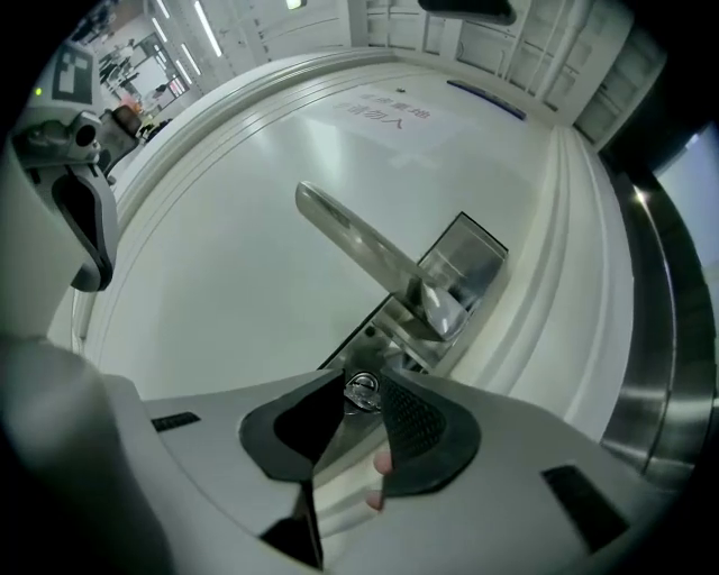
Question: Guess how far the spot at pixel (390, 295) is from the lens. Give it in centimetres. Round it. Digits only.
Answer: 15

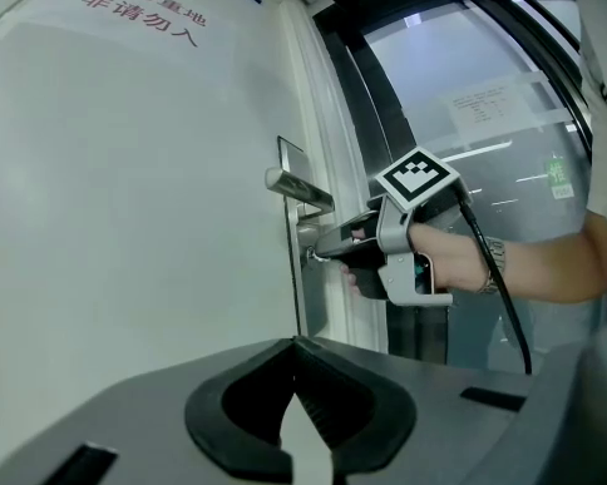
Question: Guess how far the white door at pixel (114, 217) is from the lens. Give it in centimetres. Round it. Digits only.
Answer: 10

